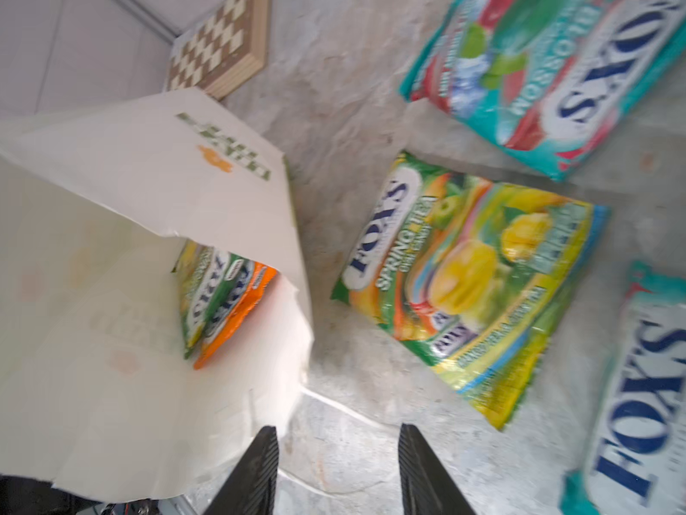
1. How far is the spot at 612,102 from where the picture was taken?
17.1 cm.
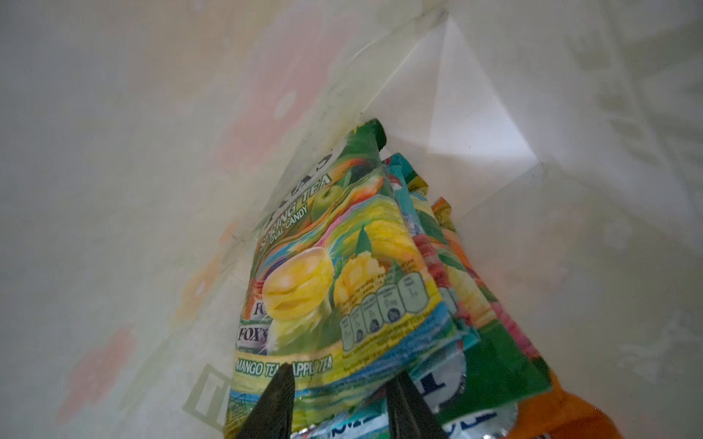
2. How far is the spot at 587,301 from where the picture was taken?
14.1 cm.
